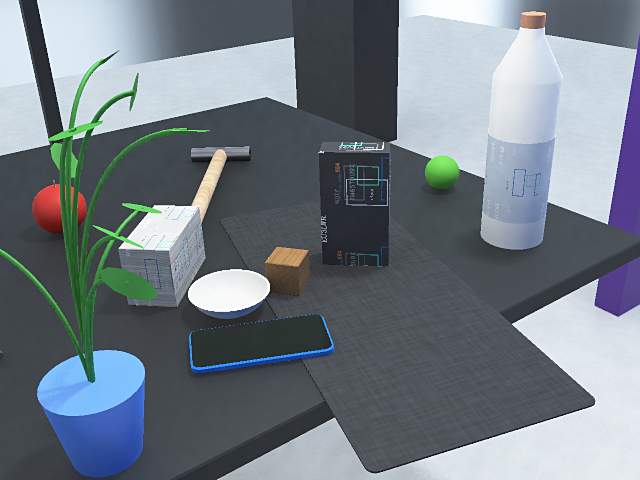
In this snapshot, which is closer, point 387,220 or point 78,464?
point 78,464

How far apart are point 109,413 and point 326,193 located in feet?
1.393

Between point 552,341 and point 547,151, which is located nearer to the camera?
point 547,151

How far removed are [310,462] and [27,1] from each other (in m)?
2.055

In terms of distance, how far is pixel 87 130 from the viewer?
532mm

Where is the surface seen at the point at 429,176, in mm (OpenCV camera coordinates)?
(181, -105, 1163)

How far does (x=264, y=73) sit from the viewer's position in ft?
16.081

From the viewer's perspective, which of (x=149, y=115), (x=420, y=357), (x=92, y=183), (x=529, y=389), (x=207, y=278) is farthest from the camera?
(x=149, y=115)

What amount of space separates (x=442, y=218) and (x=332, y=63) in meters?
2.412

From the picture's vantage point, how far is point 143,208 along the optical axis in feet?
2.154

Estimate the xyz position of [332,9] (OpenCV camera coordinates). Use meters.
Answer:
(0.057, -1.057, 3.234)

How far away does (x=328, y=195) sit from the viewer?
2.995 ft

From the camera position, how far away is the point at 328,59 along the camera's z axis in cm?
337.0

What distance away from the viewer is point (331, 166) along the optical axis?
0.894m

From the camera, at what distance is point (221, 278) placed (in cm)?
90.2

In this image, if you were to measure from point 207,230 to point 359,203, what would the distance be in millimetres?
277

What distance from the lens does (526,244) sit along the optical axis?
3.227ft

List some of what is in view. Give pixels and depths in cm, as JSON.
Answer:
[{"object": "hammer", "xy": [214, 170], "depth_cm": 123.2}, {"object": "bowl", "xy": [229, 293], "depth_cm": 89.6}]
